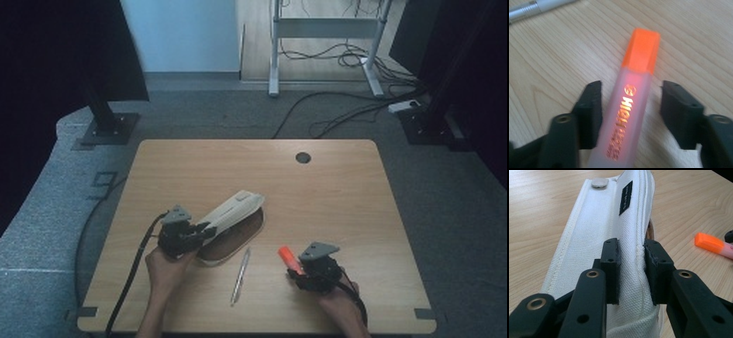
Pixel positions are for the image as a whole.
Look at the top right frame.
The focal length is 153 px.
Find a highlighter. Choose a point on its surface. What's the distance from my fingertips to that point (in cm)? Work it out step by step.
Where the fingertips would meet: pixel (630, 92), depth ≈ 11.2 cm
Highlighter: pixel (629, 112), depth ≈ 9.5 cm
Ahead = object depth - fingertip depth = 9.5 - 11.2 = -1.7 cm
Right of the fingertips ≈ -0.2 cm
Down from the fingertips ≈ 1.1 cm
Straight-line distance = sqrt(ahead^2 + right^2 + down^2) = sqrt((-1.7)^2 + (-0.2)^2 + 1.1^2) = 2.0 cm
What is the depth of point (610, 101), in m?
0.096
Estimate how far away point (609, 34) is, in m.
0.140
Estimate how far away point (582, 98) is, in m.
0.075
